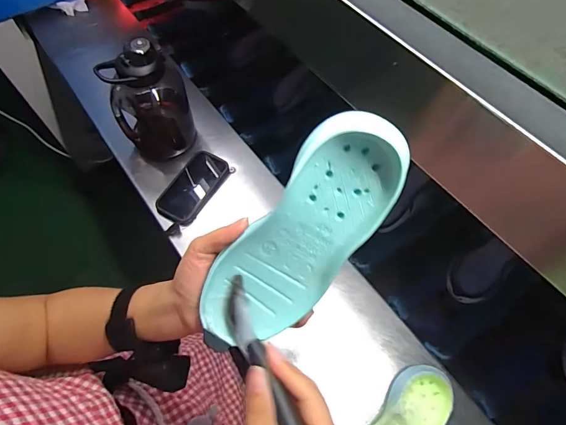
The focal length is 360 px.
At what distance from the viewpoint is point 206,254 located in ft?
0.990

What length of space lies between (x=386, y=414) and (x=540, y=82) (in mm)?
442

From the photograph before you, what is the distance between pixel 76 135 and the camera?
1321mm

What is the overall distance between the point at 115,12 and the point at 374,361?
1142mm

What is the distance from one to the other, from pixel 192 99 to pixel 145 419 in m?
0.677

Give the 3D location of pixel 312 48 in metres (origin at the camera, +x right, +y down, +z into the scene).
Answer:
(0.036, -0.196, 0.436)

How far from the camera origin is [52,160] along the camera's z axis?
77.81 inches

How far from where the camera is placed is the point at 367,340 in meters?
0.589

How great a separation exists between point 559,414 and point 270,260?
0.636 meters

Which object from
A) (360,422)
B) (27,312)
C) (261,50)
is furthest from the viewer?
(261,50)

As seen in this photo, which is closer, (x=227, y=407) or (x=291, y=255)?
(x=291, y=255)

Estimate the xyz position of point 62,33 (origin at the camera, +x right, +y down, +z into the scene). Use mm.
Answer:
(-583, -474, 953)

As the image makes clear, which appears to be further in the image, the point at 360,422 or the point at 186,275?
the point at 360,422

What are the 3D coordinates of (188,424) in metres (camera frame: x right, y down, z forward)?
(-0.114, 0.256, 0.437)

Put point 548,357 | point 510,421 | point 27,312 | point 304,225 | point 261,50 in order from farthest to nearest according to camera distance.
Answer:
point 261,50 > point 548,357 > point 510,421 > point 27,312 > point 304,225

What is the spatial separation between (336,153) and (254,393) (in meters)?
0.172

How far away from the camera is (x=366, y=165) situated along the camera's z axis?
254mm

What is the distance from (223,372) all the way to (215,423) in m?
0.138

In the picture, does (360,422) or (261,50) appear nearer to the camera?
(360,422)

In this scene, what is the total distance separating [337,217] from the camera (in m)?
0.271

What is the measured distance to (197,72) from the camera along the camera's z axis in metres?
0.969

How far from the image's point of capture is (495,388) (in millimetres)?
625

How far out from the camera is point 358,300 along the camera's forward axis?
0.618 metres
